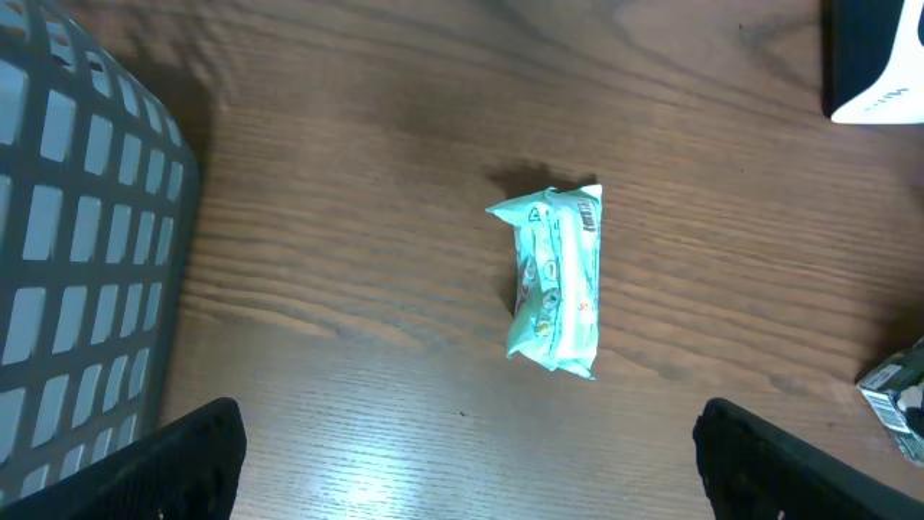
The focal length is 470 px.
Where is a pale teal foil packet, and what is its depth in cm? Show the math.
Location: (553, 217)
Endpoints: (544, 191), (544, 364)
Size in pixels = 364 - 191 = 173 px
Real size ~ 10.5 cm
Depth = focal length * real size / size in pixels = 470 * 10.5 / 173 = 28.5 cm
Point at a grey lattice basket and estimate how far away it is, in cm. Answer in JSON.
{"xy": [97, 163], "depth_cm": 18.8}
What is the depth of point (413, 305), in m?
0.316
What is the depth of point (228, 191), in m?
0.314
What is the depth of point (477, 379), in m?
0.316
